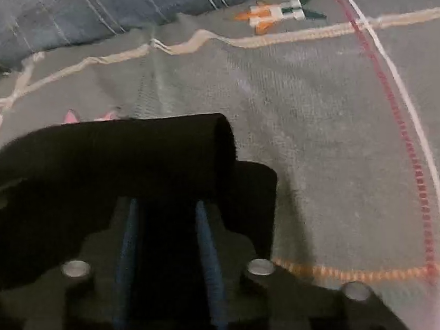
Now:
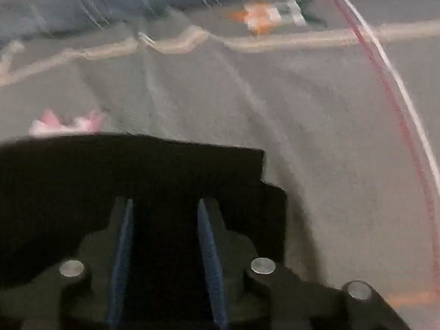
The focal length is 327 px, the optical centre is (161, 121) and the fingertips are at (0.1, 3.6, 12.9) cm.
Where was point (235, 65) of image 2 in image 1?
[236, 61]
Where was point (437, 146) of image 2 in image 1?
[430, 125]
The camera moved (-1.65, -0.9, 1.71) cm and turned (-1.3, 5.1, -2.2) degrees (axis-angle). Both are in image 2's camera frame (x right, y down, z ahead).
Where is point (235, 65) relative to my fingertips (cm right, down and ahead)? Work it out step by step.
In image 1: (236, 61)
Lens distortion: small
Corrected for the turn = (236, 61) rotated by (1.3, -5.1, 2.2) degrees = (209, 57)
Shift in x = 209 - 235 = -26 px
Pixels from centre = 209 - 161 = 48 px
Depth = (focal length * move right - pixels from centre * move ahead) / shift = (327 * (-1.65) - 48 * 1.71) / (-26) = (-539.55 - 82.08) / (-26) = -621.63 / (-26) = 23.9 cm
Right of the camera: about 5.5 cm
Down from the camera: about -4.3 cm
Offset = (right, down, depth) - fingertips = (5.5, -4.3, 23.9) - (0.1, 3.6, 12.9) = (5.4, -7.9, 11.0) cm
Between the fingers? no
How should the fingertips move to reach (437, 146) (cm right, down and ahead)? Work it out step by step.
In image 1: (430, 125)
Lens distortion: too large to triangulate
Depth: about 13.5 cm
Right of the camera: about 15.6 cm
Down from the camera: about 1.4 cm
Offset = (right, down, depth) - fingertips = (15.6, 1.4, 13.5) - (0.1, 3.6, 12.9) = (15.5, -2.2, 0.6) cm
Between the fingers? no
